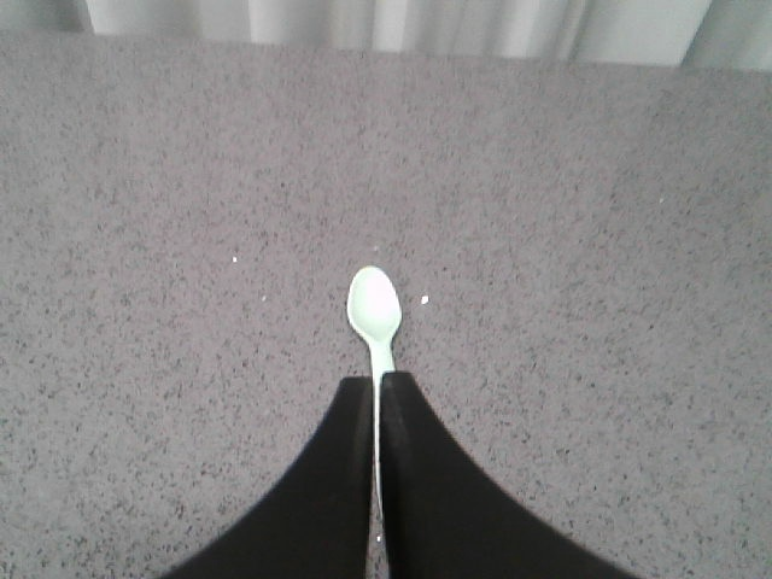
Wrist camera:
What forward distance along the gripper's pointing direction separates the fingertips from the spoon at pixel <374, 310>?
229 millimeters

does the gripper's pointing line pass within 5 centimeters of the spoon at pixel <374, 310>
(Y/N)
N

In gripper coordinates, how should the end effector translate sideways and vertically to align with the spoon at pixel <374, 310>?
right 5 millimeters / down 89 millimeters

